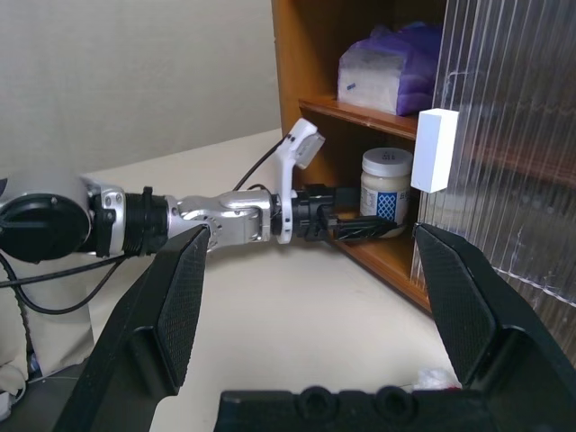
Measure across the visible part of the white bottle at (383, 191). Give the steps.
True size ≈ 4.9 cm
Endpoints: (361, 190), (408, 194)
Size in the image = sqrt((408 - 361)^2 + (194 - 190)^2) = 47 px
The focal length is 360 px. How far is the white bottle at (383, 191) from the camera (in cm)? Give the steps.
Depth = focal length * true size / size in the image = 360 * 4.9 / 47 = 37.5 cm
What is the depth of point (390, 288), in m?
0.364
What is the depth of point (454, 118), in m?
0.236
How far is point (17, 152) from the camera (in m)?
0.894
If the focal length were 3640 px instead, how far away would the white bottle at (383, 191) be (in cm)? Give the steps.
Depth = focal length * true size / size in the image = 3640 * 4.9 / 47 = 379.5 cm
